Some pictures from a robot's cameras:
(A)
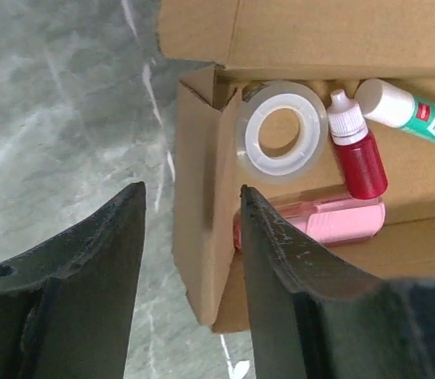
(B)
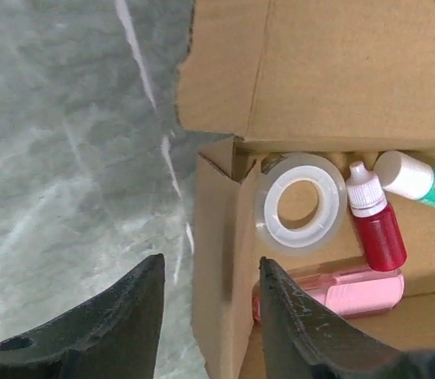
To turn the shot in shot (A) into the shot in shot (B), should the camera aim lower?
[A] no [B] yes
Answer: A
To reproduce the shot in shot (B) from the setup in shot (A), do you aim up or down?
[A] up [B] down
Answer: A
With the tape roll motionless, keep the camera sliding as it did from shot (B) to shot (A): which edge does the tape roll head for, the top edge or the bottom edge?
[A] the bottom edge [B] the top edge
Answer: B
